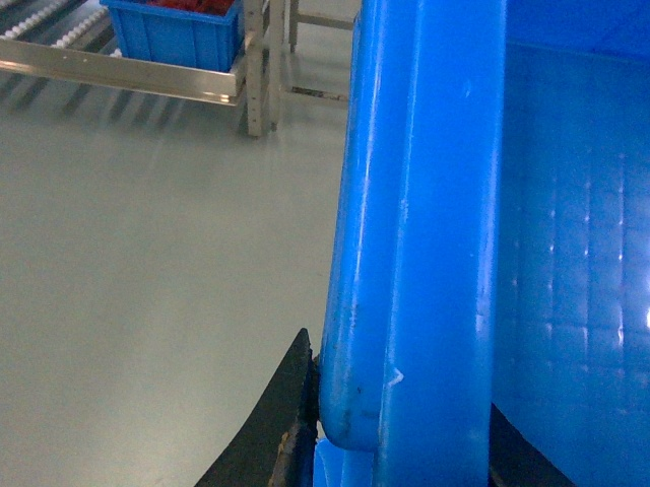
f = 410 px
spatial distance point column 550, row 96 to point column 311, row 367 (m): 0.242
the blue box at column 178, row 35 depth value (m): 1.116
